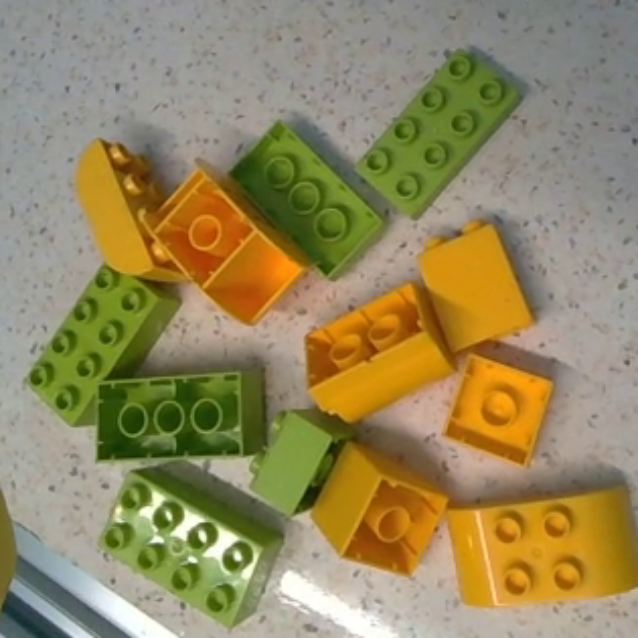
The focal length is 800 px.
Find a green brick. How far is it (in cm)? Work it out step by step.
Pixel: (458, 112)
Endpoints: (385, 195), (493, 69)
Size in pixels = √((493 − 385)² + (195 − 69)²) = 166 px
Actual size ≈ 6.4 cm
Distance from the camera = focal length × actual size / size in pixels = 800 × 6.4 / 166 = 30.8 cm
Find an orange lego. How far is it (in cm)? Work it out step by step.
Pixel: (377, 509)
Endpoints: (325, 487), (428, 538)
Size in pixels = √((428 − 325)² + (538 − 487)²) = 115 px
Actual size ≈ 4.1 cm
Distance from the camera = focal length × actual size / size in pixels = 800 × 4.1 / 115 = 28.5 cm
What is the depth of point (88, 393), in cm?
31.8
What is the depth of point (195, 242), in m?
0.29
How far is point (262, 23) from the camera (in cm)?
35.2
